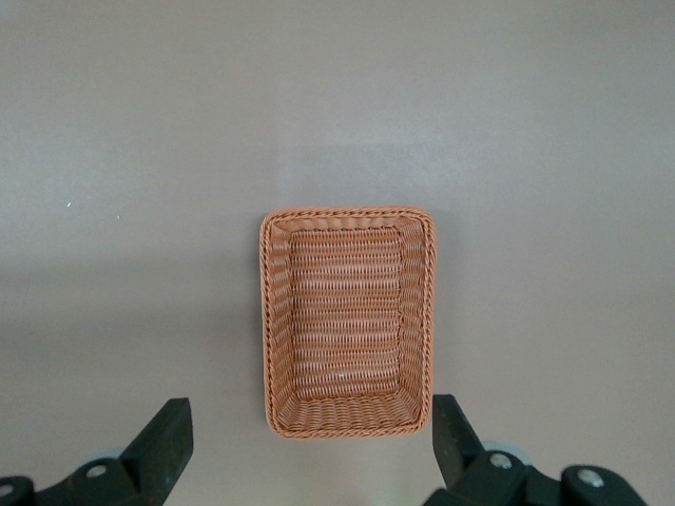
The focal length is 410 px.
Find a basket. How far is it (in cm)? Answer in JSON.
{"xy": [348, 271], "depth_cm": 62.7}
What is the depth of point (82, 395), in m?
0.642
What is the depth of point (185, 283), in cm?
62.4
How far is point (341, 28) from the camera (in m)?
0.581
